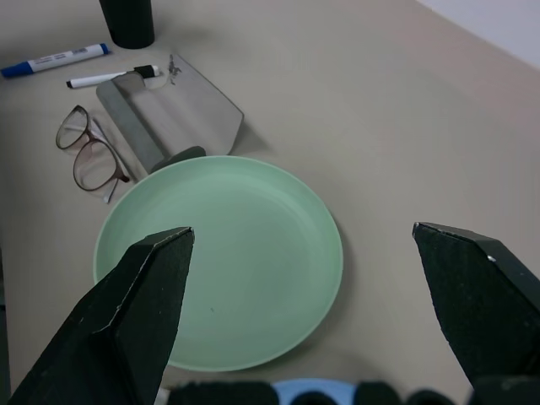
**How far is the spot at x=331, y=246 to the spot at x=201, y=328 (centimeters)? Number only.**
11.6

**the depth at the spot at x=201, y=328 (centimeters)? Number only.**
22.3

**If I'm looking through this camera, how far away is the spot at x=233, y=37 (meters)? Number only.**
0.476

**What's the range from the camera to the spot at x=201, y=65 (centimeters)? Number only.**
42.7

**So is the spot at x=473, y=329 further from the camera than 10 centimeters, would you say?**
No.

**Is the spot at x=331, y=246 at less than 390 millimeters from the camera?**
Yes.

